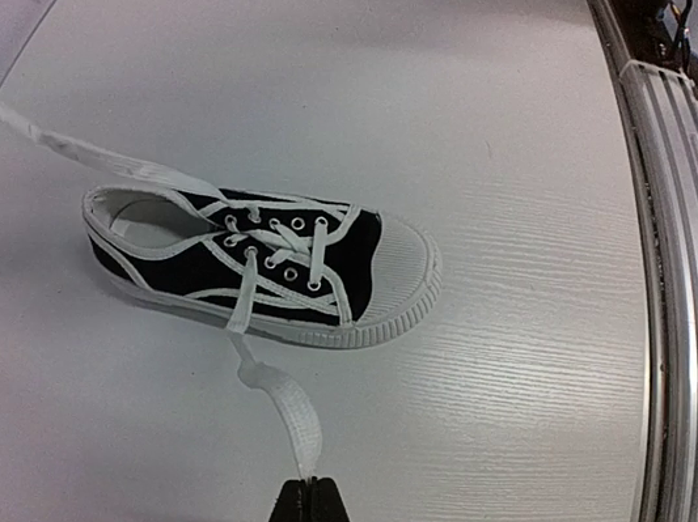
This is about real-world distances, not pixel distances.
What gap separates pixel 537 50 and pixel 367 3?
187mm

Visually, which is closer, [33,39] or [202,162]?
[202,162]

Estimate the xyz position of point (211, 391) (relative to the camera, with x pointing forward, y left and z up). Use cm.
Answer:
(29.4, 9.5, -9.2)

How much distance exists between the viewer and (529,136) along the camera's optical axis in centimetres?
37.0

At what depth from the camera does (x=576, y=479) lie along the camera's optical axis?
10.78 inches

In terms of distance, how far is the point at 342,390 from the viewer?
0.296 metres

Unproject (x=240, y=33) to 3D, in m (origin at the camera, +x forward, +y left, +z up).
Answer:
(0.410, 0.108, 0.235)

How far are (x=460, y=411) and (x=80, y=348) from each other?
28.8 cm

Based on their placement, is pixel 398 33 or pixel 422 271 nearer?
pixel 422 271

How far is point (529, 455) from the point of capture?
281mm

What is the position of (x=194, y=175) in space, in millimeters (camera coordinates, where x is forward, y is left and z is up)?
(351, 127, 71)

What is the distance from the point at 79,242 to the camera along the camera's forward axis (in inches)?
13.00

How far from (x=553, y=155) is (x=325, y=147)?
7.93 inches

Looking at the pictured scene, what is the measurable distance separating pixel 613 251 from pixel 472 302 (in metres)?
0.141

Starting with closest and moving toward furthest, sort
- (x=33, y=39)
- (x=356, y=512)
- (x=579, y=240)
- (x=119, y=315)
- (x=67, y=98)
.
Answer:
(x=356, y=512) < (x=119, y=315) < (x=579, y=240) < (x=67, y=98) < (x=33, y=39)

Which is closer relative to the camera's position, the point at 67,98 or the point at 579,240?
the point at 579,240

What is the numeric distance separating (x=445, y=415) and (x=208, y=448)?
0.542 feet

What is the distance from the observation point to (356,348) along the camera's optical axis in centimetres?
30.6

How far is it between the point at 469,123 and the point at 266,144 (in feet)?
0.580

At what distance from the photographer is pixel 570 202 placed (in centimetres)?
34.9

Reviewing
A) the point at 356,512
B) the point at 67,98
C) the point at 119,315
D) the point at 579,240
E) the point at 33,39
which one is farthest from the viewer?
the point at 33,39

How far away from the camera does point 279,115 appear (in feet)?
1.220

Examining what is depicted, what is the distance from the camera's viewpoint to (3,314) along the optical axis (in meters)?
0.307
